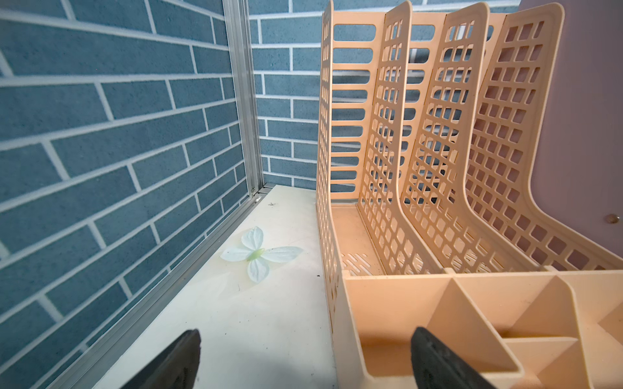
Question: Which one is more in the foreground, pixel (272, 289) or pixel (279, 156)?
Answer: Pixel (272, 289) is in front.

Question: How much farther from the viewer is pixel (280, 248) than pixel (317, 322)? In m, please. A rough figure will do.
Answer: 0.10 m behind.

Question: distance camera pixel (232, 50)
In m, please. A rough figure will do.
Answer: Its depth is about 0.42 m.

